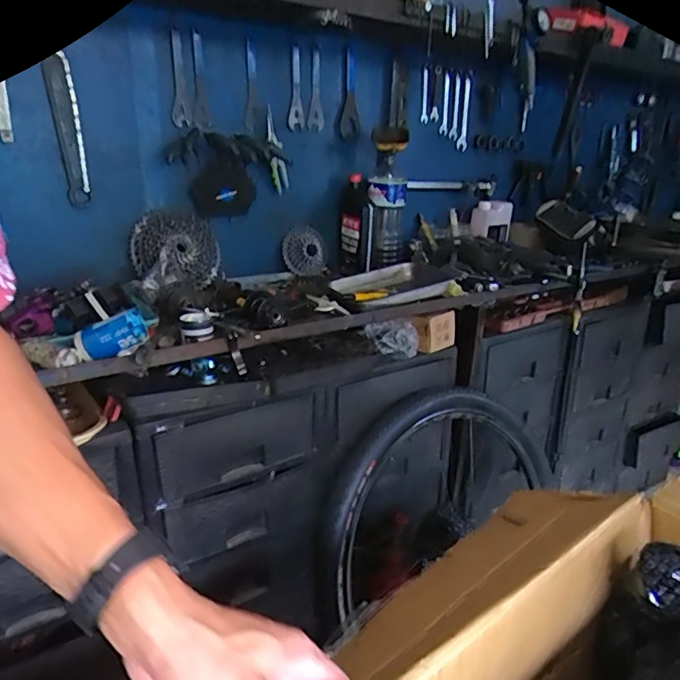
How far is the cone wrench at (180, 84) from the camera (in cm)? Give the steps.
Edges: (178, 31), (179, 129)
True span across the view ~ 20.1 cm
Span in pixels = sqrt((179 - 178)**2 + (129 - 31)**2) = 98 px
Focal length ~ 530 px
Depth = focal length * true span / span in pixels = 530 * 20.1 / 98 = 108.7 cm
